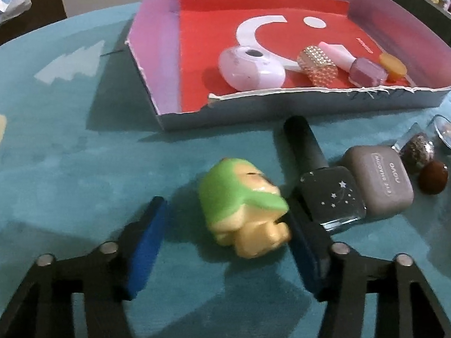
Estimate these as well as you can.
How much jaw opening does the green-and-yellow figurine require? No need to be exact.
35 mm.

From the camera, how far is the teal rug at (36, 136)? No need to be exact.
150 mm.

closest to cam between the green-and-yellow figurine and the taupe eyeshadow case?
The green-and-yellow figurine.

